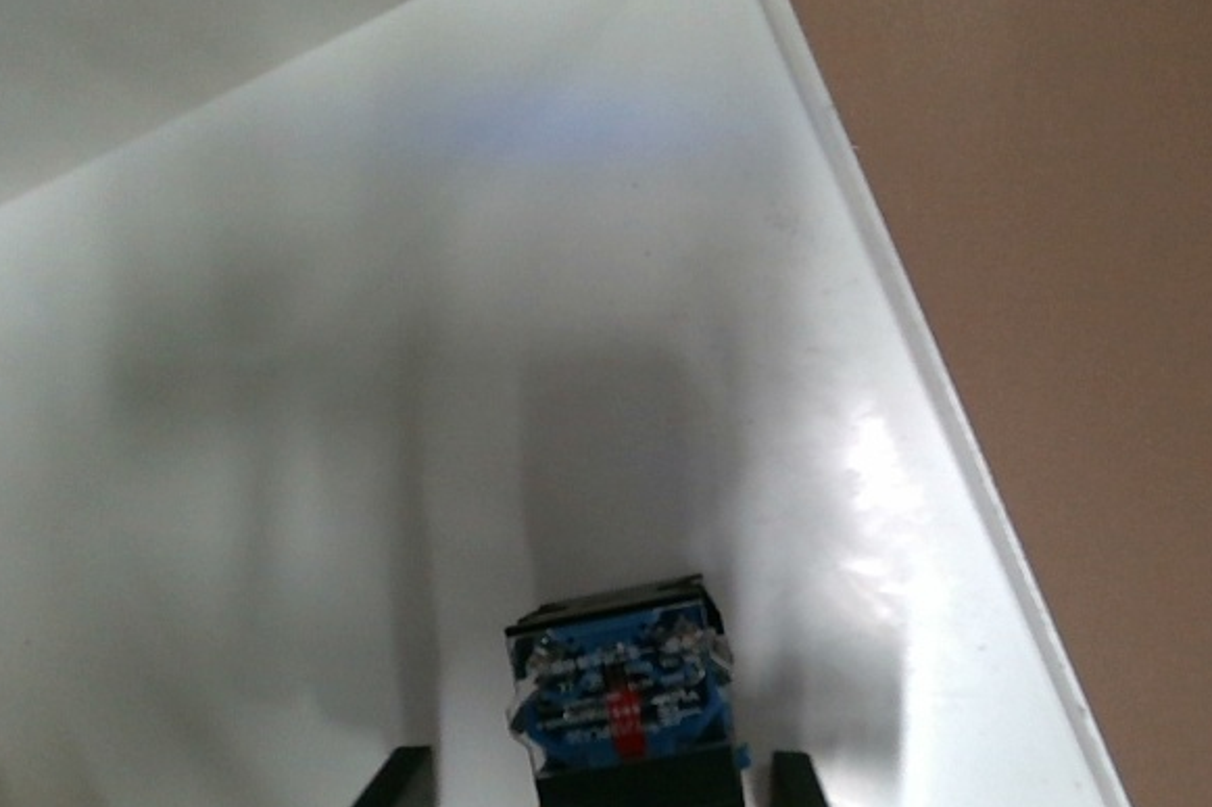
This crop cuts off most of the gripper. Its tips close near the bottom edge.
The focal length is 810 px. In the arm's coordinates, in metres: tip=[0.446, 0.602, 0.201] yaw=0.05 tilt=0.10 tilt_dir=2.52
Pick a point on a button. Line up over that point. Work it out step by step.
Button: pixel (620, 720)
Going straight down, the gripper lands at: (609, 789)
Gap right in the picture ~ 0.006 m
Gap up in the picture ~ 0.025 m
Picture right, in the arm's axes = (cos(yaw), sin(yaw)) = (cos(0.05), sin(0.05)) = (0.999, 0.050)
Picture up, in the arm's axes = (-sin(yaw), cos(yaw)) = (-0.050, 0.999)
Move = gap right * picture right + gap up * picture up = 0.006 * (0.999, 0.050) + 0.025 * (-0.050, 0.999) = (0.005, 0.025) m
Goal = tip + move = (0.446, 0.602) + (0.005, 0.025) = (0.451, 0.627) m
Distance to move = sqrt(0.005**2 + 0.025**2) = 0.025 m
Already lined up (within 0.02 m)? 0.025 >= 0.02, so no
